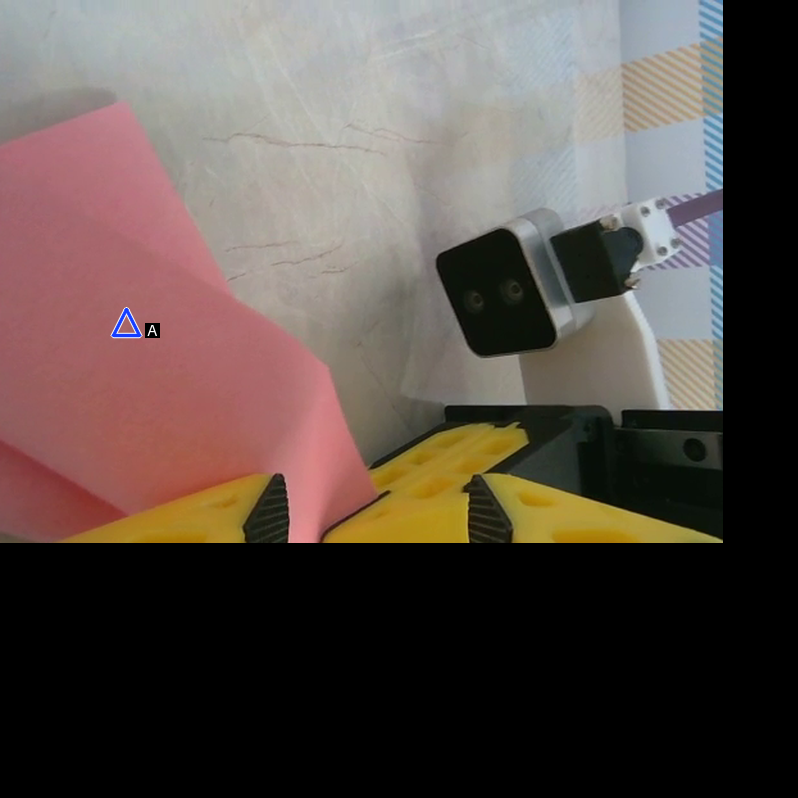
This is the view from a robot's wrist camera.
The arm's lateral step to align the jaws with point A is 47 mm left.
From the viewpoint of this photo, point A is 94 mm away.
